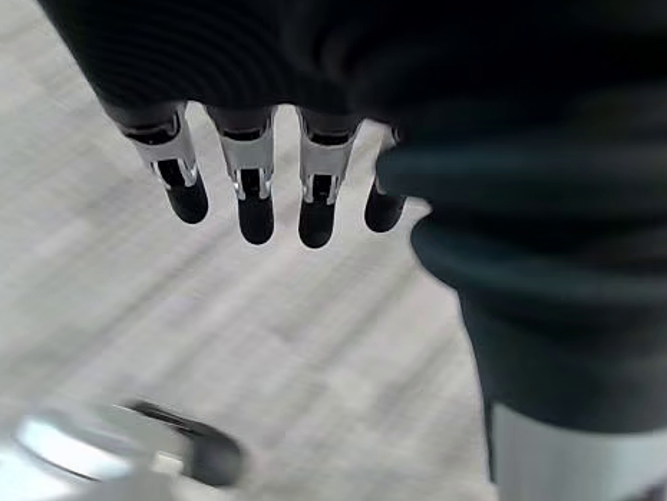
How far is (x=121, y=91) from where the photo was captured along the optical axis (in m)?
0.092

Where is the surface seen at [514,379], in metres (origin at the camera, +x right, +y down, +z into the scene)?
(0.028, 0.020, 0.070)

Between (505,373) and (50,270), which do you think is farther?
(50,270)

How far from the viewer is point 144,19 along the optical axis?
74 millimetres

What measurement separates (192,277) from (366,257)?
255mm

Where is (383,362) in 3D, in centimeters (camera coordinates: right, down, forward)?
(7.1, 15.8, 62.5)

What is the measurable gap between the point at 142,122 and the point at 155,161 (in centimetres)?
3.8

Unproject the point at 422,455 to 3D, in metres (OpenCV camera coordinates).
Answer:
(0.121, 0.279, 0.593)

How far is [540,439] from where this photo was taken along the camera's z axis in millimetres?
70

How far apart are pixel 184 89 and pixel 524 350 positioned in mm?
77

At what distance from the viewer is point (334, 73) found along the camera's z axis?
2.84 inches

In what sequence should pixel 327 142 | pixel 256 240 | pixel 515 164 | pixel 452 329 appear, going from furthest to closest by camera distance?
pixel 452 329 → pixel 256 240 → pixel 327 142 → pixel 515 164

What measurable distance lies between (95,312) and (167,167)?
1.544ft

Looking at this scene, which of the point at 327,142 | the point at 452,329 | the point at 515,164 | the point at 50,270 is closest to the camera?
the point at 515,164

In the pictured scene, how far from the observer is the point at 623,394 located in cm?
6.3

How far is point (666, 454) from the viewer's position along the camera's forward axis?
0.066m

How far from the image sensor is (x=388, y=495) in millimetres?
561

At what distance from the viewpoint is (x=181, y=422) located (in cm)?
51.9

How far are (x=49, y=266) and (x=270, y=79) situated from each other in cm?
58.4

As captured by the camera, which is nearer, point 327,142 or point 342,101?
point 342,101

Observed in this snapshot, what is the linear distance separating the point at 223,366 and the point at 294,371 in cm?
9.6

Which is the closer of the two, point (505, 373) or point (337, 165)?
point (505, 373)

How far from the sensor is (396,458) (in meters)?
0.582
